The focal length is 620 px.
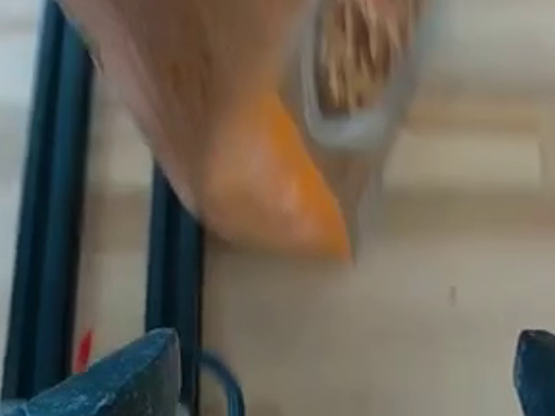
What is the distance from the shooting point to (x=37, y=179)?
0.920 ft

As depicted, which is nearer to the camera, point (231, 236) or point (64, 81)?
point (231, 236)

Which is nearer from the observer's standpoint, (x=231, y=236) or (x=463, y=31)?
(x=231, y=236)

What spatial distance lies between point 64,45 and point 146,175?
77 mm

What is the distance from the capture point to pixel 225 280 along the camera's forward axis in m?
0.270

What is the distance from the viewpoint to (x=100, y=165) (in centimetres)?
28.7

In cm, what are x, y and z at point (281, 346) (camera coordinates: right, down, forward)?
(0.2, 5.9, 26.2)

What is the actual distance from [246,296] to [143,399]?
183mm

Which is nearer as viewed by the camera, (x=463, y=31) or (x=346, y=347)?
(x=346, y=347)

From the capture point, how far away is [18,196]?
284 mm

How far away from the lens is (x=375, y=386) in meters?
0.256

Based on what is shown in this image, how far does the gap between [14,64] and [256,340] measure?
176 millimetres

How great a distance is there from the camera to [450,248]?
270mm

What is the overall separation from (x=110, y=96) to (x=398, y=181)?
0.139 meters

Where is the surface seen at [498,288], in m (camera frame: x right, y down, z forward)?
(0.095, 0.035, 0.265)

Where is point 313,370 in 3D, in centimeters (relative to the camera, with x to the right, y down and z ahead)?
(1.5, 6.9, 25.8)

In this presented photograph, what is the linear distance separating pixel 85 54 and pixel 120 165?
0.191ft

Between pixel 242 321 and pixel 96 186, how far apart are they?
0.090 m

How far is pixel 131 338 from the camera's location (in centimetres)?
26.3

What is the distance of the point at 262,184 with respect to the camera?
20.9 centimetres

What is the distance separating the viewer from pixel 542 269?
26.6 cm
